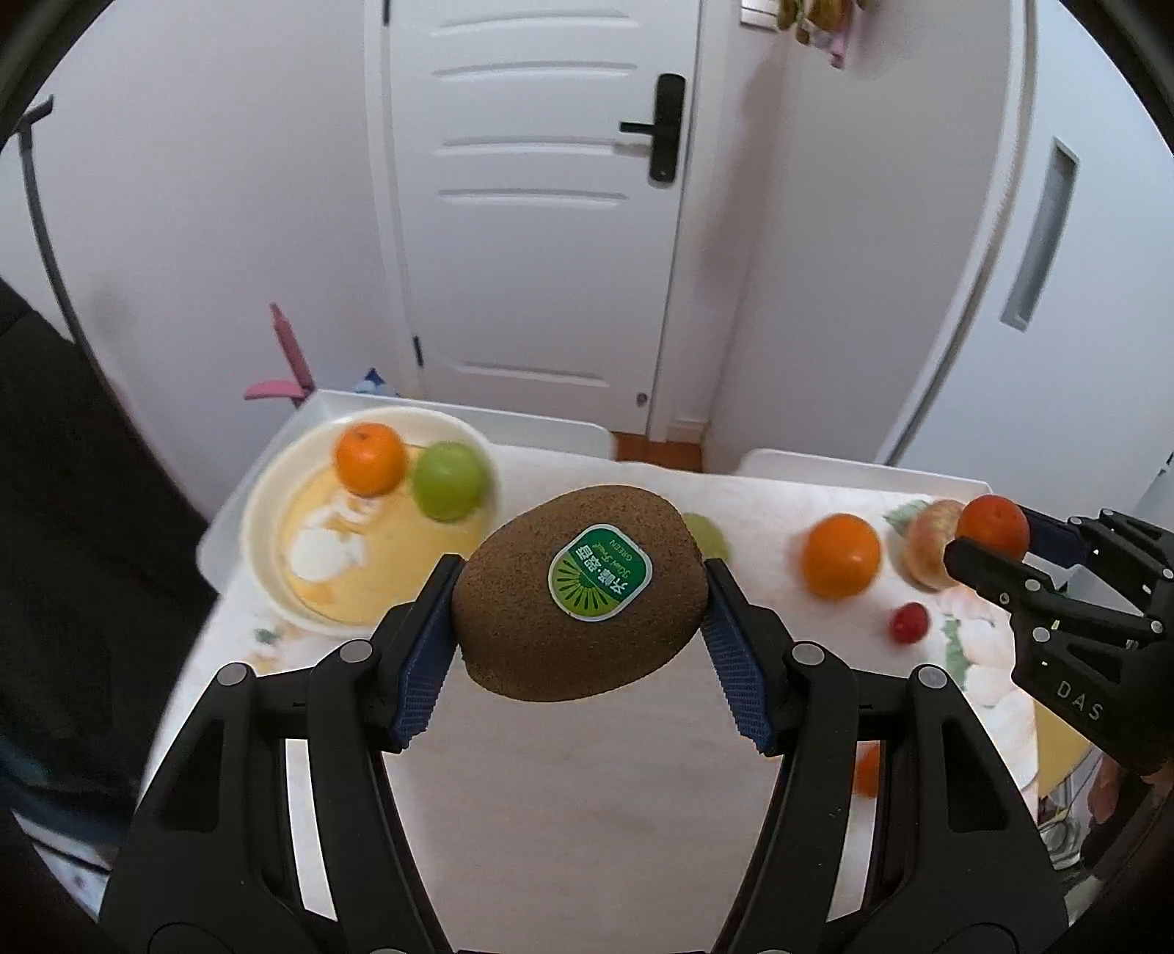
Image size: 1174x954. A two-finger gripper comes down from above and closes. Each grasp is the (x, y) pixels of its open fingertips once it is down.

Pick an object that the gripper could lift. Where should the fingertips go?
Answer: [[887, 602], [919, 657]]

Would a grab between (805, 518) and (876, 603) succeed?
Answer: Yes

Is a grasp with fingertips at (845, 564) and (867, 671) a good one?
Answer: No

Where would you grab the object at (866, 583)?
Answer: [[795, 527], [873, 602]]

